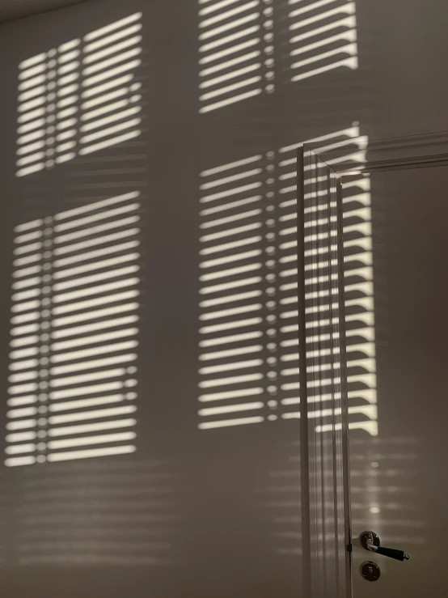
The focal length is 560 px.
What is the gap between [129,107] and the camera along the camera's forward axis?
1.94 metres

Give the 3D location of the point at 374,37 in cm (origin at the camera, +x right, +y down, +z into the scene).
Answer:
(44, -77, 166)

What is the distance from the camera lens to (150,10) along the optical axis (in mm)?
1958

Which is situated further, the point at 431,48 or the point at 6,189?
the point at 6,189

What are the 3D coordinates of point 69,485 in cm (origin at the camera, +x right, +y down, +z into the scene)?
(-51, 61, 185)

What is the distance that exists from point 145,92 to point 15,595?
1.74 meters

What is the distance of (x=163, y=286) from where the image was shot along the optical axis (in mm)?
1811

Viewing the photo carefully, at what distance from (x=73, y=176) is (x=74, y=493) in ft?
3.53

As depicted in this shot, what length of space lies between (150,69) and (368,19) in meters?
0.72

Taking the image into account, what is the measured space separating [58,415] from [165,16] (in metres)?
1.41

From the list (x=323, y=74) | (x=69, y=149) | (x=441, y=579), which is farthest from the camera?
(x=69, y=149)

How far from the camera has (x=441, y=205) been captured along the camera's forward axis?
154cm

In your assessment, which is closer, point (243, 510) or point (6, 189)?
point (243, 510)

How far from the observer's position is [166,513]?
1.72 meters

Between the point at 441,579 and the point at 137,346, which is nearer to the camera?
the point at 441,579

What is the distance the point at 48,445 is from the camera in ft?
6.24

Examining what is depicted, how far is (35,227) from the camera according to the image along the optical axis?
201 centimetres

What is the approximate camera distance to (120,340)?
184 centimetres

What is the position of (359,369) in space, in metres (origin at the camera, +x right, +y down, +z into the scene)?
(0.38, 0.20, 1.57)

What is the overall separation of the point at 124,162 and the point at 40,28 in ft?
2.23

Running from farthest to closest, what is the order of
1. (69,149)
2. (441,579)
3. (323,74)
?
(69,149), (323,74), (441,579)

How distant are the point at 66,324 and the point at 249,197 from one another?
0.76 m

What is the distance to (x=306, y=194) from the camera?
1664mm
